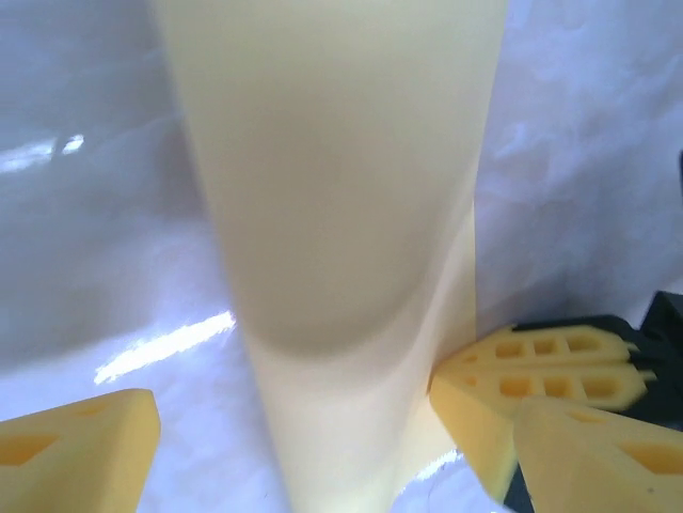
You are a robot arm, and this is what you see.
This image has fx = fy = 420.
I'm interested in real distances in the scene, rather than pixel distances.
The vector from point <513, 400> to point <543, 157> has a length of 8.0 cm.
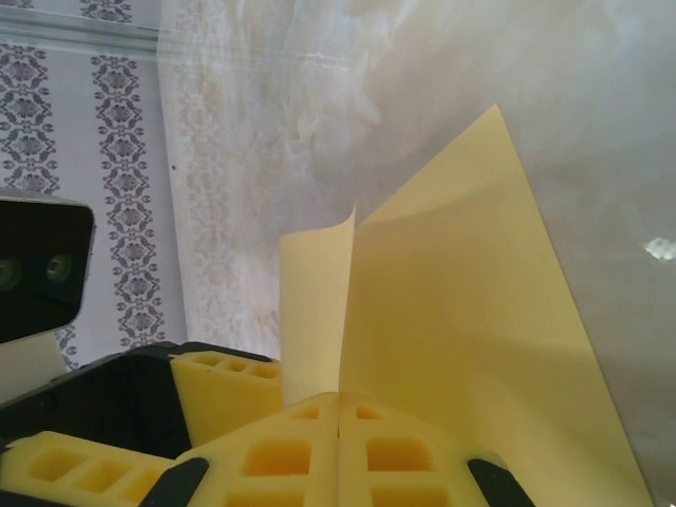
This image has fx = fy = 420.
The vector from point <308, 464> to point <44, 414> has a length of 9.1 cm.
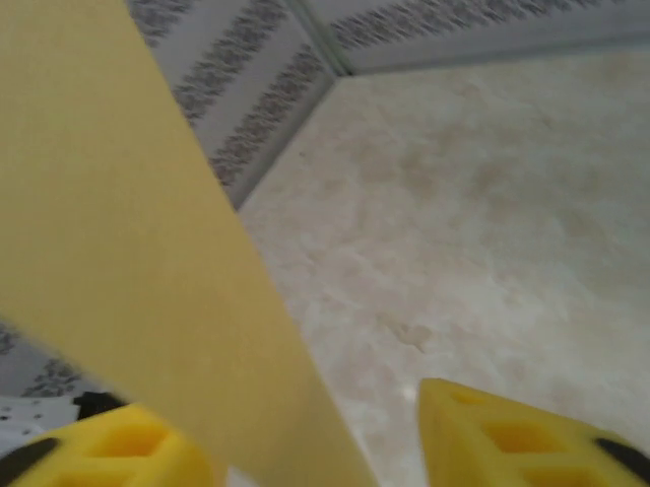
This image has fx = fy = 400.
The vector from point <298, 272> to point <611, 16> has a length of 51.1 cm.
